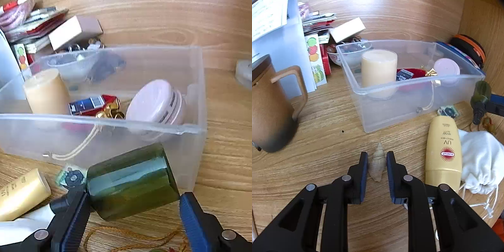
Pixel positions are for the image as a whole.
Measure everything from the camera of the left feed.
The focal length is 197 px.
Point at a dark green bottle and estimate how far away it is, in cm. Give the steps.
Pixel: (133, 182)
Endpoints: (121, 154), (139, 213)
Size in the image = √((139 − 121)² + (213 − 154)²) = 62 px
Actual size ≈ 3.9 cm
Distance from the camera = focal length × actual size ÷ size in the image = 197 × 3.9 ÷ 62 = 12.4 cm
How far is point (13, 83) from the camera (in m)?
0.24
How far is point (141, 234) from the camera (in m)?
0.15
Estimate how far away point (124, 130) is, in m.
0.13
